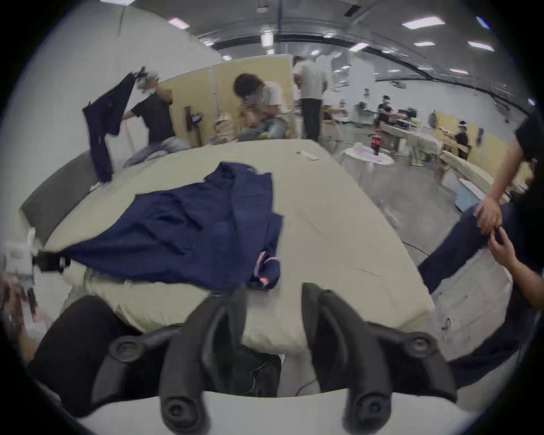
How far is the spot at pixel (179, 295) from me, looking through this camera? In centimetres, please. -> 22
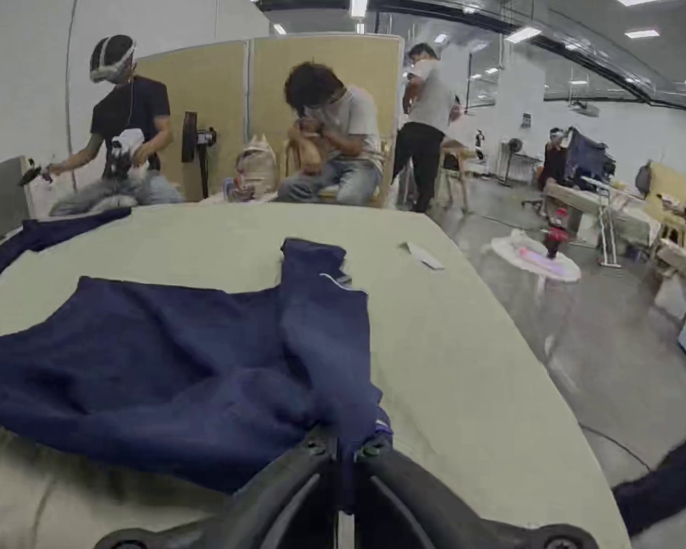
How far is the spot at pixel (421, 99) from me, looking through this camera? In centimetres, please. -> 214
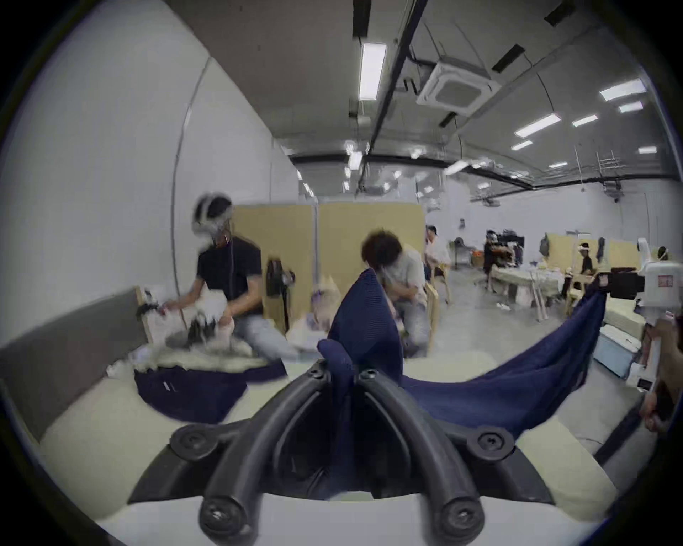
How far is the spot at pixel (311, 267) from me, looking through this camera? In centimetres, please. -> 183
